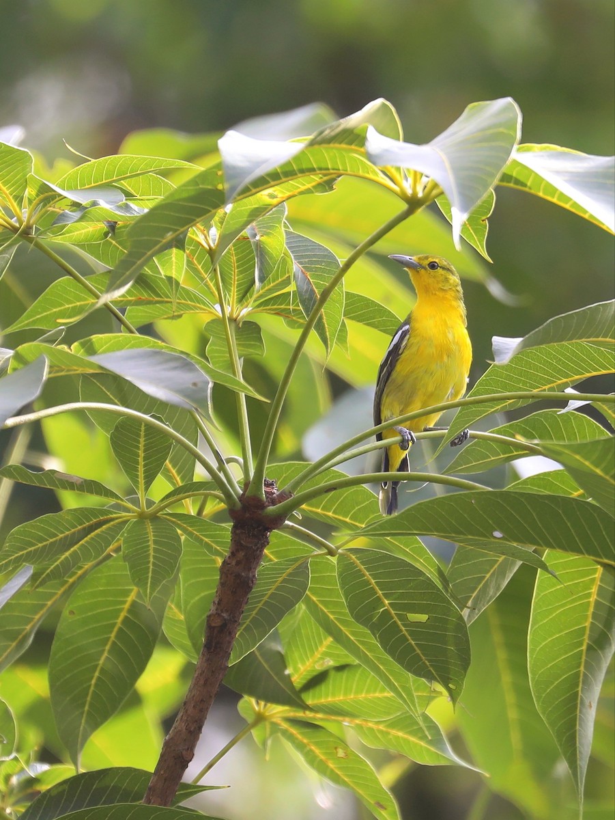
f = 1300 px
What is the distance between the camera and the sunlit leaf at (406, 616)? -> 24.7 in
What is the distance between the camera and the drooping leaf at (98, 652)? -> 26.9 in
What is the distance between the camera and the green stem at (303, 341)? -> 23.8 in
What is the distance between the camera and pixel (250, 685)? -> 27.6 in
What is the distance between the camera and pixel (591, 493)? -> 21.3 in
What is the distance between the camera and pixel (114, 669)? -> 26.8 in
